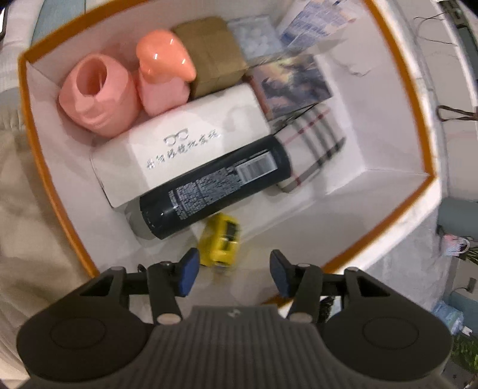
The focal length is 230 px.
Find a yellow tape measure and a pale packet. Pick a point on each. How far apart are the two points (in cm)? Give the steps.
Yellow tape measure: pixel (222, 242), depth ≈ 20.5 cm
Pale packet: pixel (256, 36), depth ≈ 18.7 cm
Offset across the image ≈ 21.3 cm
Depth offset = 20.5 - 18.7 = 1.8 cm
Distance = √(offset across the image² + depth offset²) = √(21.3² + 1.8²) = 21.4 cm
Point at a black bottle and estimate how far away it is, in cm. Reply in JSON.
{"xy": [215, 185], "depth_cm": 18.9}
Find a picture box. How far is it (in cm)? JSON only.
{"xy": [293, 83], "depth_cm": 21.8}
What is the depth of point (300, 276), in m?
0.100
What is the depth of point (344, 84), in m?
0.239
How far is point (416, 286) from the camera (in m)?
1.074
